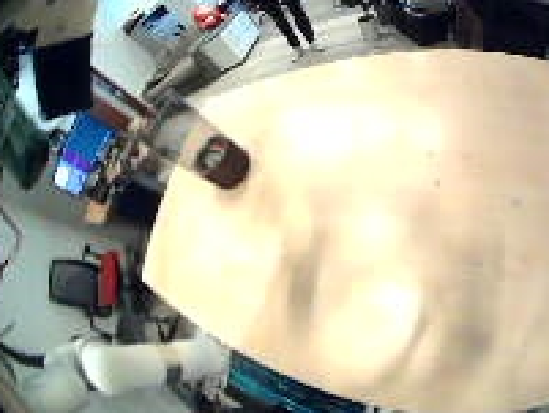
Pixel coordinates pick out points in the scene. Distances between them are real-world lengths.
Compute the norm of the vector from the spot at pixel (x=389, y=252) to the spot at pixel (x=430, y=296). 9.3 cm.
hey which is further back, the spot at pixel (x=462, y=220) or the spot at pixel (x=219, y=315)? The spot at pixel (x=219, y=315).
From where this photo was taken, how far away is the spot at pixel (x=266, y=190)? 46.8 cm.
